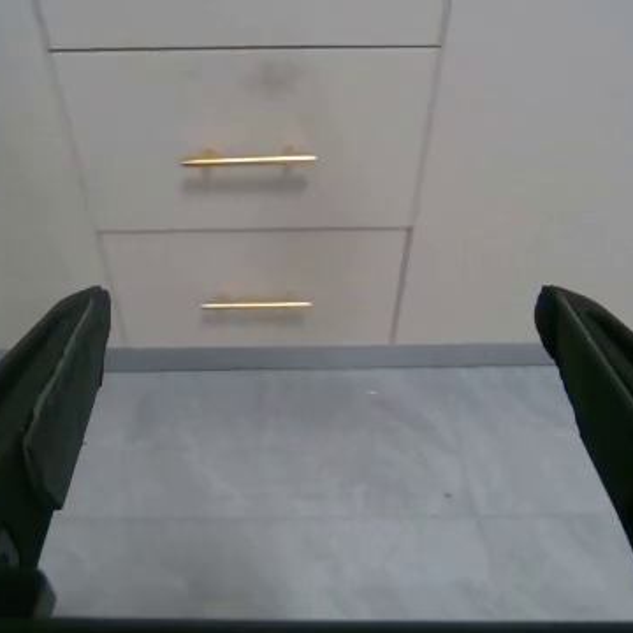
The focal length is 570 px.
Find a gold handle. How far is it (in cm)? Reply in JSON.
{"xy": [283, 159], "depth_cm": 66.8}
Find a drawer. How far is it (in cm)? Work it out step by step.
Pixel: (331, 104)
Opposite edges: (77, 142), (422, 137)
Size in the image = √((422 - 77)² + (142 - 137)²) = 345 px
Physical size ≈ 40.7 cm
Distance = focal length · physical size / size in the image = 570 · 40.7 / 345 = 67.2 cm
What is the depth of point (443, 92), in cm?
63.4
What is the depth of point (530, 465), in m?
0.873
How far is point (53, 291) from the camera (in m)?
0.831
